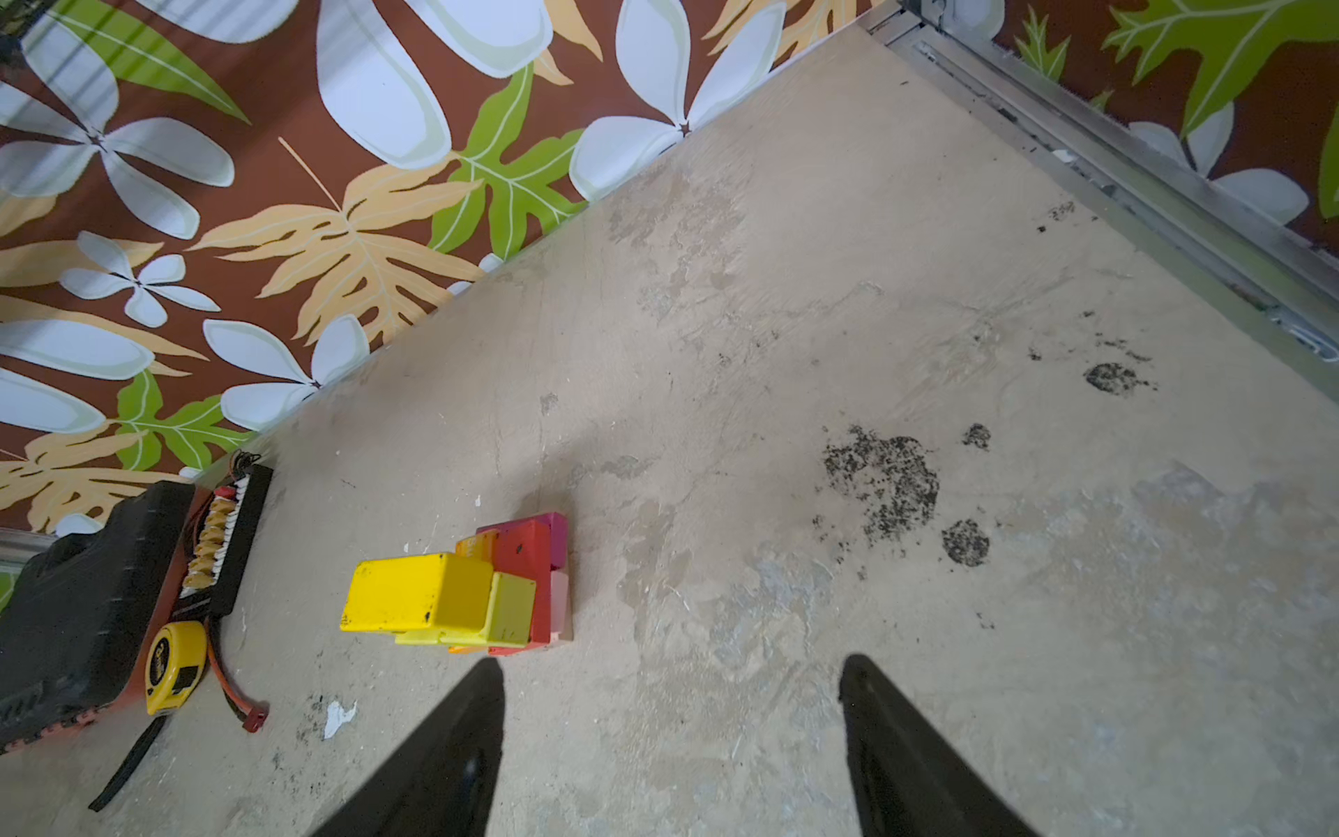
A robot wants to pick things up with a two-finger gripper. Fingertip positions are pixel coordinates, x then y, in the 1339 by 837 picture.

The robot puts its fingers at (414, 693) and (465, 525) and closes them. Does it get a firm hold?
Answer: Yes

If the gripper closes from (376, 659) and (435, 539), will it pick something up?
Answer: Yes

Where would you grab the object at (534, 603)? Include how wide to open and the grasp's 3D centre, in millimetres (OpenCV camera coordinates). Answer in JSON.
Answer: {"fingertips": [[438, 543], [462, 674]], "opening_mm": 66, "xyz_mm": [-106, 85, 228]}

